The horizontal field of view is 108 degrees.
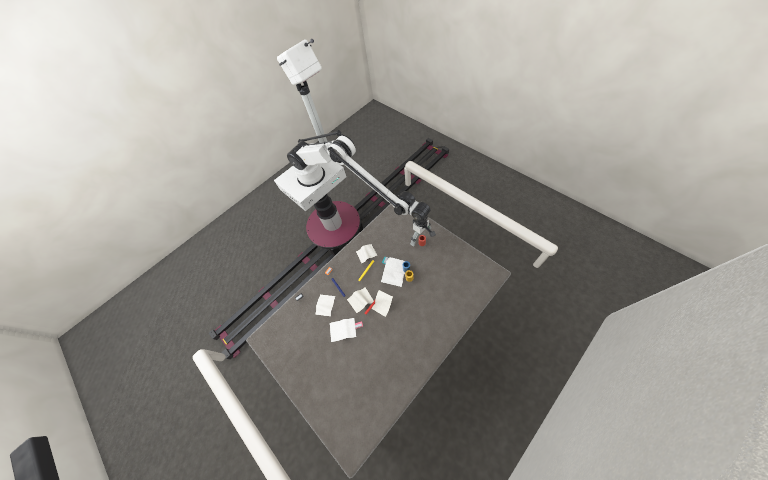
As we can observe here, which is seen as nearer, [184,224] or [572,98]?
[572,98]

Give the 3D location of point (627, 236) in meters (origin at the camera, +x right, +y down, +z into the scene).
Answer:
(2.035, -0.029, 2.367)

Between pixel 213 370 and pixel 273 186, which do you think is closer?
pixel 213 370

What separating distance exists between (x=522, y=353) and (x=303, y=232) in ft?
6.917

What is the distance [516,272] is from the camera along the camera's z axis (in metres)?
2.321

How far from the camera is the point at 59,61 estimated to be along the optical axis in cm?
163.6

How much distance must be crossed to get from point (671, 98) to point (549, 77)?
71.0cm

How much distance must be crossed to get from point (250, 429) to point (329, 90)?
10.119 ft

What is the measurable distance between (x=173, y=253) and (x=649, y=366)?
11.386 feet

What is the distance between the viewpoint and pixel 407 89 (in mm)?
3111

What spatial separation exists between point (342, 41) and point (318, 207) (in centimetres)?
190.8

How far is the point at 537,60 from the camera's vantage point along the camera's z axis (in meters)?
2.019

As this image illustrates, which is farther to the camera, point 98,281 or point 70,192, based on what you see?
point 98,281

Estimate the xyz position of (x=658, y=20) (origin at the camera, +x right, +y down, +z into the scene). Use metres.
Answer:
(1.444, -1.154, 1.489)

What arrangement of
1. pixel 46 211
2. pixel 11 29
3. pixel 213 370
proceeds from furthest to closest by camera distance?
pixel 46 211 → pixel 11 29 → pixel 213 370

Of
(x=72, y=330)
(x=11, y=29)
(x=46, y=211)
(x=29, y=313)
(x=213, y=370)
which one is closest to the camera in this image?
(x=213, y=370)

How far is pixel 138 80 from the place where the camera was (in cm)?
192.7

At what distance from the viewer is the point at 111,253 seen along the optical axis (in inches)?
95.04

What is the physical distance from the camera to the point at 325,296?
5.274 feet

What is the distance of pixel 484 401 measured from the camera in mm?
1909

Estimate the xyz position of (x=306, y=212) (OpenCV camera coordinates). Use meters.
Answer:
(-0.784, -0.278, 2.865)

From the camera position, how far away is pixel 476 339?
6.905 feet

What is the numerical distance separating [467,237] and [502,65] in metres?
1.390
